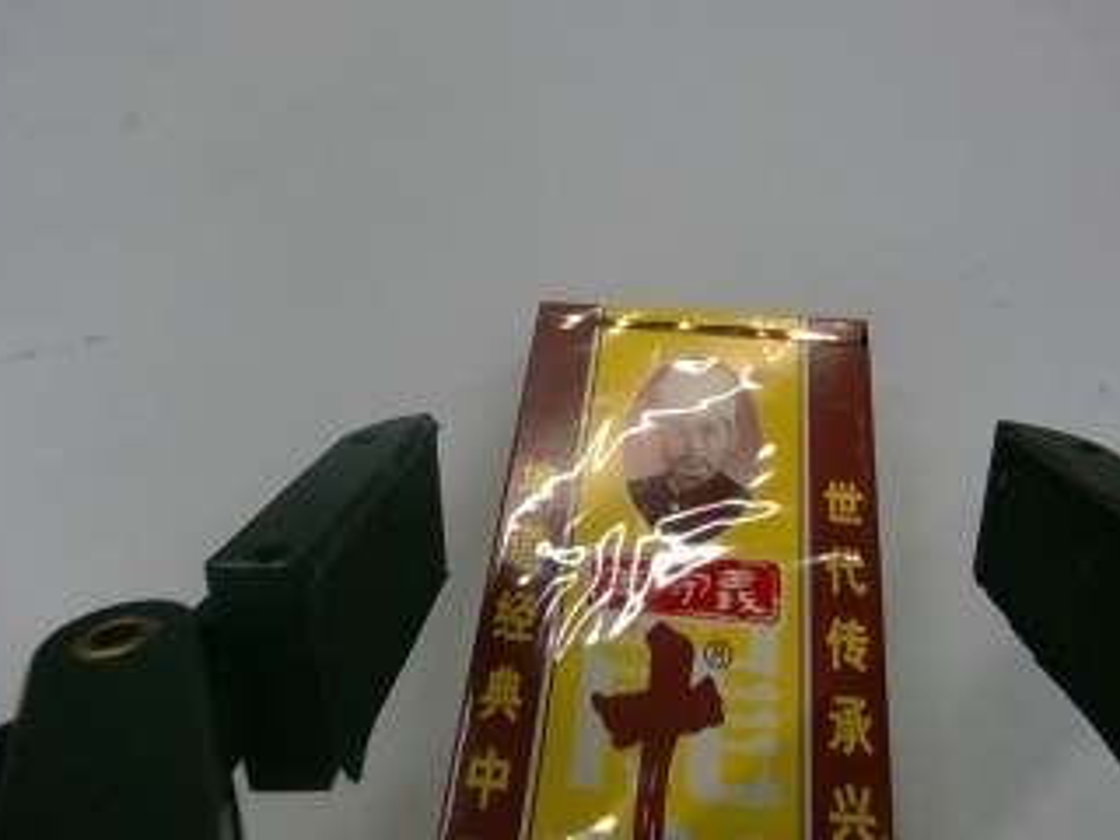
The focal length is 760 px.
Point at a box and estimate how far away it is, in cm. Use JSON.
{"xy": [677, 712], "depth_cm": 10.3}
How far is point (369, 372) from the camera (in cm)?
15.9
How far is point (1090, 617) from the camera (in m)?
0.077
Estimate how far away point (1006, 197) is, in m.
0.177
